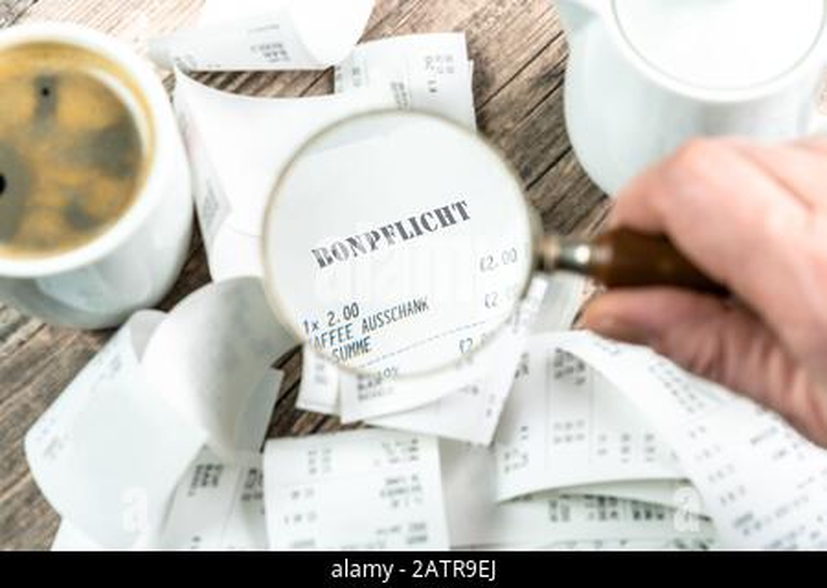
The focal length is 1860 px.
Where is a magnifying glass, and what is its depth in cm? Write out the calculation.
Position in the image: (421, 247)
Edge pixels: (263, 232), (715, 287)
Apparent size = √((715 − 263)² + (287 − 232)²) = 455 px
Real size ≈ 14.4 cm
Distance = focal length × real size / apparent size = 1860 × 14.4 / 455 = 58.9 cm
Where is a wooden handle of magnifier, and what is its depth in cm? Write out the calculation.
Position in the image: (627, 261)
Edge pixels: (543, 247), (725, 289)
Apparent size = √((725 − 543)² + (289 − 247)²) = 187 px
Real size ≈ 4.8 cm
Distance = focal length × real size / apparent size = 1860 × 4.8 / 187 = 47.7 cm
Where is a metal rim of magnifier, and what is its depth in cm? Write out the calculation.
Position in the image: (403, 116)
Edge pixels: (260, 248), (539, 230)
Apparent size = √((539 − 260)² + (248 − 230)²) = 280 px
Real size ≈ 8.6 cm
Distance = focal length × real size / apparent size = 1860 × 8.6 / 280 = 57.1 cm
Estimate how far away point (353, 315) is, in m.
0.591
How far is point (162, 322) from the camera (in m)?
0.575
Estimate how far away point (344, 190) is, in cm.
59.4
